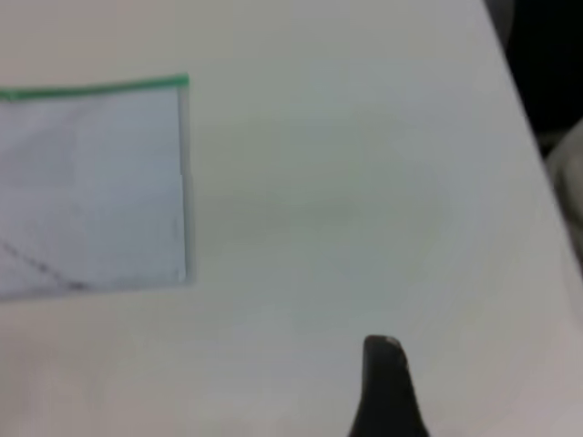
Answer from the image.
the spot at 42,376 depth ... 0.473 m
viewer distance to the spot at 84,301 ... 0.499 m
green strip position in the image ... 92,88
